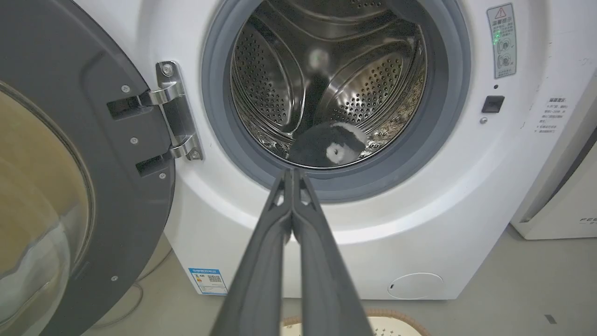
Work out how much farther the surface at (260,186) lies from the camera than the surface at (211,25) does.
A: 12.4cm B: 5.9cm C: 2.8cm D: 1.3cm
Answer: A
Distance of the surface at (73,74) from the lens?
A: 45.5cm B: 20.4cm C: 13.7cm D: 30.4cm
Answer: B
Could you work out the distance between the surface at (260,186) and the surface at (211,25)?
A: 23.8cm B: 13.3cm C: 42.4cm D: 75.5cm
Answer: A
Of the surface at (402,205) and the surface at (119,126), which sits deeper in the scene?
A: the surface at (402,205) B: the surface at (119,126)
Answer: A
